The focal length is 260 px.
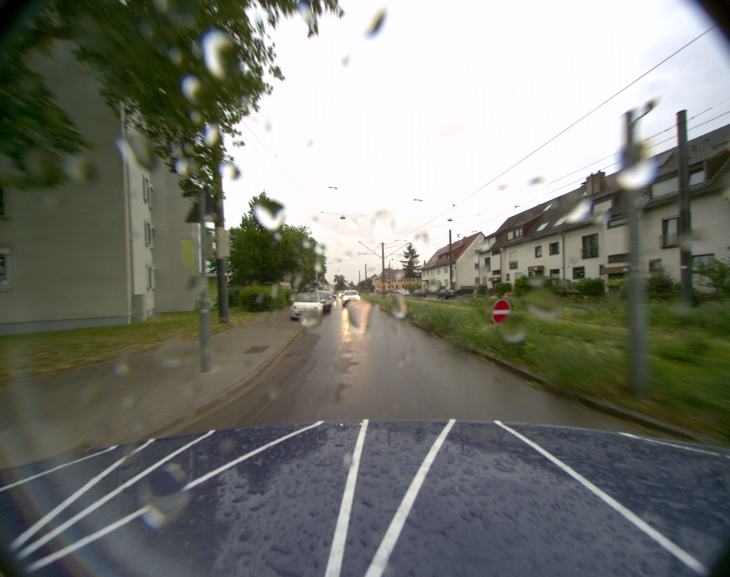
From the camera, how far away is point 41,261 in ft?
33.2

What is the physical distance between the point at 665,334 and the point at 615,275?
55.5 feet

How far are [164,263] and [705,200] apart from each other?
34570mm

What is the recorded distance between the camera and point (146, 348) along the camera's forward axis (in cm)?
718

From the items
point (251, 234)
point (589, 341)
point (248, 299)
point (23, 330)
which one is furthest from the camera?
point (251, 234)

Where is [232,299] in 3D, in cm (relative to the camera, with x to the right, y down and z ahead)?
(-1222, 75, 2344)

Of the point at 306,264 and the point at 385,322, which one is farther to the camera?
the point at 306,264

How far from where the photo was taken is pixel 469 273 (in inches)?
1920

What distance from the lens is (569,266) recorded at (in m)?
25.0

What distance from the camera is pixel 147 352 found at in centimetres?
686

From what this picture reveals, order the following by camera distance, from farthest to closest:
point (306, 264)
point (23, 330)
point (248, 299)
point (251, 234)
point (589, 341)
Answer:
1. point (306, 264)
2. point (251, 234)
3. point (248, 299)
4. point (23, 330)
5. point (589, 341)

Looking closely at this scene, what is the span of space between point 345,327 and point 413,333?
3.46 metres

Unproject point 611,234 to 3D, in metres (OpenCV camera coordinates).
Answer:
(19.62, -4.57, 20.55)

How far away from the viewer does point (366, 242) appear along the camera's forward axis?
30188mm

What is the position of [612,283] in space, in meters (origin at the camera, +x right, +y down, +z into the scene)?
(17.52, -0.59, 18.24)

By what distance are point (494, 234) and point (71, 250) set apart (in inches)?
1704

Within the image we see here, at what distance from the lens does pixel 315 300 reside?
51.6 ft

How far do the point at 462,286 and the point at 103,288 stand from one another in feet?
141

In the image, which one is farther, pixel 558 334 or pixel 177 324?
pixel 177 324

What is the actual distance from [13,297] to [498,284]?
128ft

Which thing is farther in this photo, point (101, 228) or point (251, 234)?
point (251, 234)

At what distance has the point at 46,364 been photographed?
18.5ft

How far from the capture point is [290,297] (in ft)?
86.9
